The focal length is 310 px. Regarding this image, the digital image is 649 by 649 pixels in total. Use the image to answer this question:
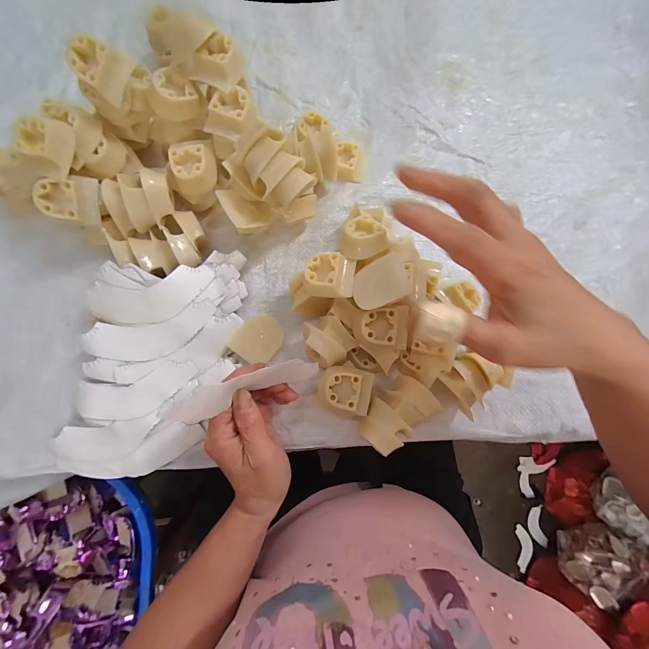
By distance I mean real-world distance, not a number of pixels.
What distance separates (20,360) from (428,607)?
0.39 meters

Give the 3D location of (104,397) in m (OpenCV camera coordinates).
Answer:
(-0.197, 0.065, 0.275)

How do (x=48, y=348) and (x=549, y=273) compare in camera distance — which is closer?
(x=549, y=273)

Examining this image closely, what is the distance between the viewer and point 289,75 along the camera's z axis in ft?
1.14

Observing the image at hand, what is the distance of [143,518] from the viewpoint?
0.37 m

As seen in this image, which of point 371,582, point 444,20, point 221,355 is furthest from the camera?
point 444,20

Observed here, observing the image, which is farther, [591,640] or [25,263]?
[25,263]

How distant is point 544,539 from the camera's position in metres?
1.00

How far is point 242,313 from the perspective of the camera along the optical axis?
1.019ft

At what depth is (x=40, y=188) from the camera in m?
0.25

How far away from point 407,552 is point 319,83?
18.39 inches

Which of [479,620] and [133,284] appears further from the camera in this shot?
[133,284]

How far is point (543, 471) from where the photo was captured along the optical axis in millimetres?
1000

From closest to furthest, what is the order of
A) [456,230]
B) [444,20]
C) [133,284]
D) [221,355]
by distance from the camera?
[456,230]
[133,284]
[221,355]
[444,20]

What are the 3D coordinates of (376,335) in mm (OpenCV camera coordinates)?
(43, 9, 257)

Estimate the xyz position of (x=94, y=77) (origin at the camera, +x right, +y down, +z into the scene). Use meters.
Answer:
(-0.174, -0.186, 0.232)

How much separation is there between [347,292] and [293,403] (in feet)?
0.41

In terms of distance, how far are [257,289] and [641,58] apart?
543 millimetres

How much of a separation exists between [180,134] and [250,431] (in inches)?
10.90

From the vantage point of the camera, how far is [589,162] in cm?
35.7

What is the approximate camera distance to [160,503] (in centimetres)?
74.2

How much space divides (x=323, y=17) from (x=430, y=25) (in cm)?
12.5

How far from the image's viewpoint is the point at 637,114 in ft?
1.19
